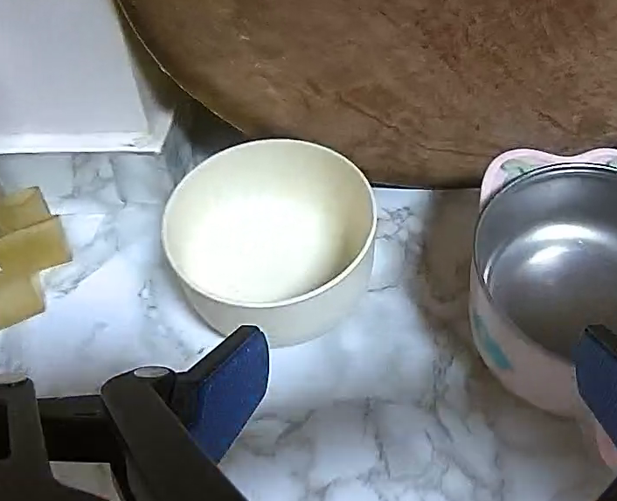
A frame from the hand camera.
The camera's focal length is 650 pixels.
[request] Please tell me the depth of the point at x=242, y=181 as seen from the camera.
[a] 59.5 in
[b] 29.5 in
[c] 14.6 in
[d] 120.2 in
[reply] c
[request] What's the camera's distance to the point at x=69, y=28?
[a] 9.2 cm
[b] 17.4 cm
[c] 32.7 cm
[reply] c
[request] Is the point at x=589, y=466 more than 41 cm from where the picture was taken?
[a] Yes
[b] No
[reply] b
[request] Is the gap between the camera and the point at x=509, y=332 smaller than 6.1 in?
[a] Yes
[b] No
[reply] b
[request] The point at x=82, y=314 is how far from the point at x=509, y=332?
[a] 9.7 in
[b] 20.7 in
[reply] a
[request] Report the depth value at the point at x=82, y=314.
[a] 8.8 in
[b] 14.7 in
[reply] b
